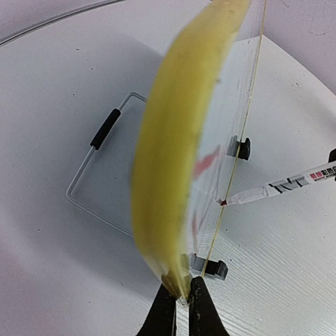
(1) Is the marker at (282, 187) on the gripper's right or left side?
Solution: Right.
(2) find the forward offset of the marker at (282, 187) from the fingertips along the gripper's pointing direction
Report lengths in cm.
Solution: 6.7 cm.
